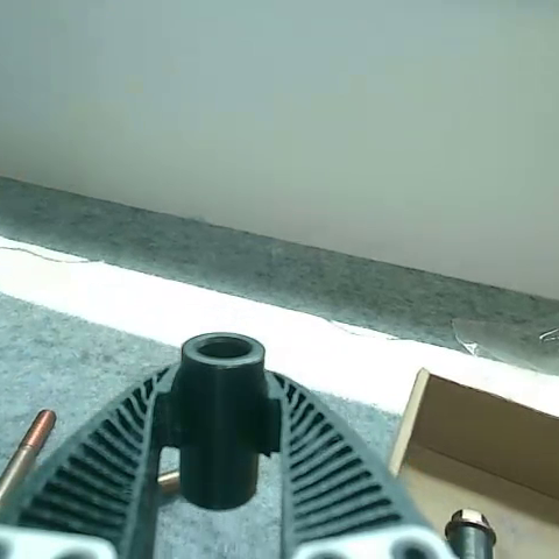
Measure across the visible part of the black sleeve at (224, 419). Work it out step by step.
True span ≈ 4.0 cm
Edges: (210, 509), (239, 335)
Span in pixels = √((239 - 210)² + (509 - 335)²) = 176 px
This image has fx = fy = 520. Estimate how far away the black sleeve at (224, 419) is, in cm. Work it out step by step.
Depth = focal length × true span / span in pixels = 520 × 4.0 / 176 = 11.8 cm
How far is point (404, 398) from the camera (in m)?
0.318
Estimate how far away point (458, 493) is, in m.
0.261
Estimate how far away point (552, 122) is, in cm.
38.2
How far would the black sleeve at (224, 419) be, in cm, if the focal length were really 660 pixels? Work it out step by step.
Depth = focal length × true span / span in pixels = 660 × 4.0 / 176 = 15.0 cm
